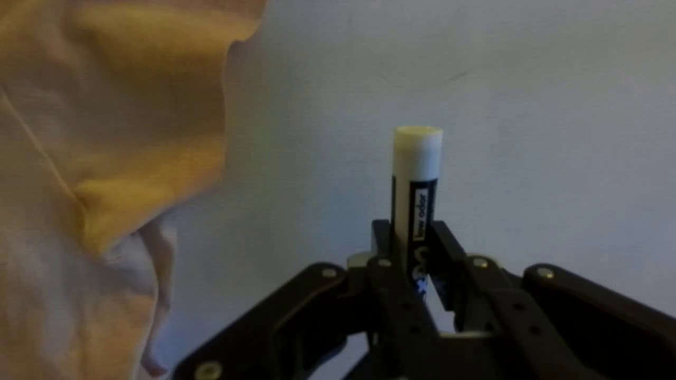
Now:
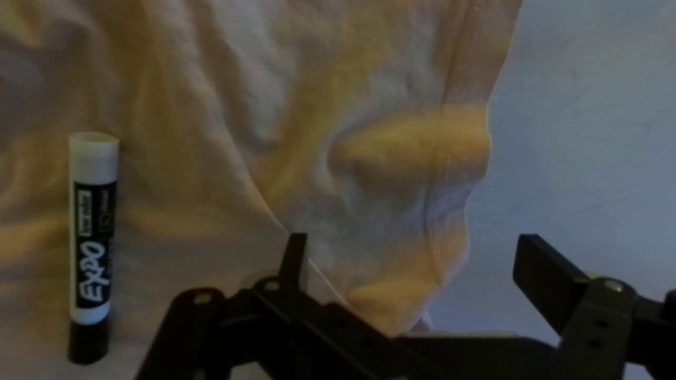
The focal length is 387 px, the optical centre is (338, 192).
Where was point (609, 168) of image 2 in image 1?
[374, 123]
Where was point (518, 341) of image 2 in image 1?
on the gripper
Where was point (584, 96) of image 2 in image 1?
[357, 42]
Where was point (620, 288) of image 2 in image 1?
on the gripper
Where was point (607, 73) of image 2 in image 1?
[380, 25]
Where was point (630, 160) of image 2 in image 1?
[394, 119]
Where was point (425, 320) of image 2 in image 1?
[172, 243]
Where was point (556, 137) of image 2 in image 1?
[328, 77]
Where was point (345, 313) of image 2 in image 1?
on the gripper
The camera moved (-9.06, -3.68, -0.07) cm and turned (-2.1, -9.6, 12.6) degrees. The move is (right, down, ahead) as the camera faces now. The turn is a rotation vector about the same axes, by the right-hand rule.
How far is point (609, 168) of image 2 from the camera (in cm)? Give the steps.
Same point in image 1: (374, 123)
Lens distortion: small
Corrected for the turn = (374, 123) rotated by (2.1, 9.6, -12.6) degrees = (423, 93)
Disparity in x = 423 - 609 = -186 px
Pixels from centre = 423 - 338 = 85 px
Depth = (focal length * move right - pixels from centre * move ahead) / disparity = (387 * (-9.06) - 85 * (-0.07)) / (-186) = (-3506.22 - (-5.95)) / (-186) = -3500.27 / (-186) = 18.8 cm
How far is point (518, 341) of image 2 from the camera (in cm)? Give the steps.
Same point in image 1: it moves with the camera, so can't triangulate
Depth by eye: about 9.4 cm
